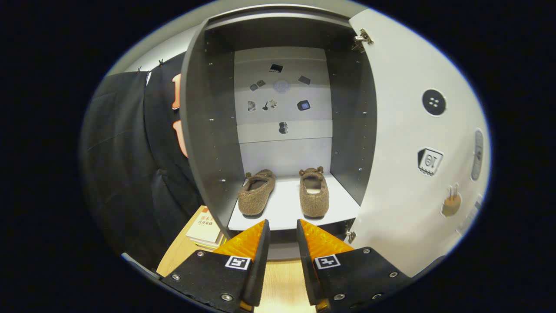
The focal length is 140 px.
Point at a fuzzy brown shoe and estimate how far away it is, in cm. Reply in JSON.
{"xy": [313, 188], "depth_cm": 35.8}
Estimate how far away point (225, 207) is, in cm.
30.5
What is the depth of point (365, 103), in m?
0.249
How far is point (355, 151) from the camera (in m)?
0.337
